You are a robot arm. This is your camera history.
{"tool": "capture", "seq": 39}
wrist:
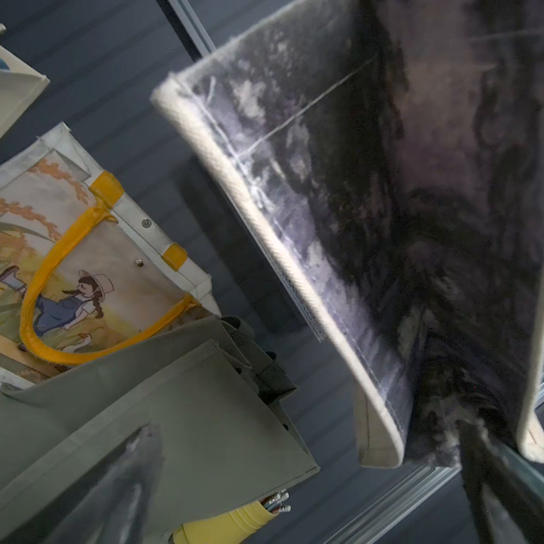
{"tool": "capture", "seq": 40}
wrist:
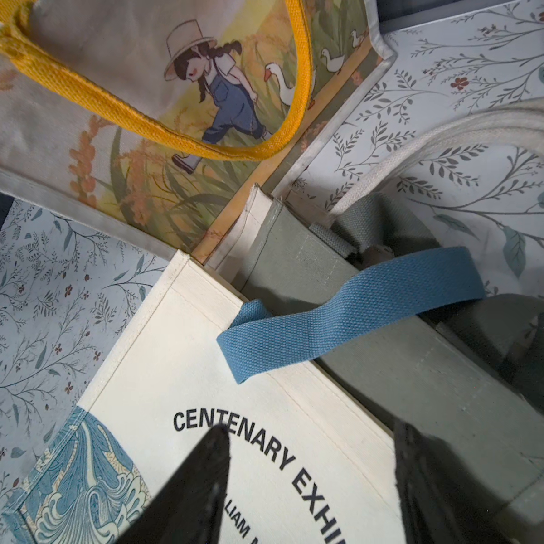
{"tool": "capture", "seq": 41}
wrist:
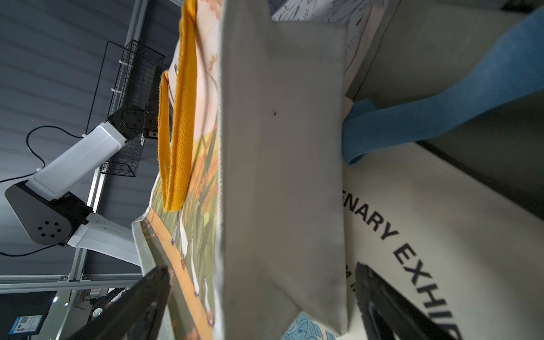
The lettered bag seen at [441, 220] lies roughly 10.7 cm from the fingertips.
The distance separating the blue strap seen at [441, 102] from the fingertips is 13.2 cm.
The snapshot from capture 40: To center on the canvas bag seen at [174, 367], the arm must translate left.
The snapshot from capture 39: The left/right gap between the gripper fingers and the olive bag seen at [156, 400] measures 15.6 cm to the left.
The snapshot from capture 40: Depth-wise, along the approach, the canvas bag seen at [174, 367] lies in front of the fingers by 12.6 cm.
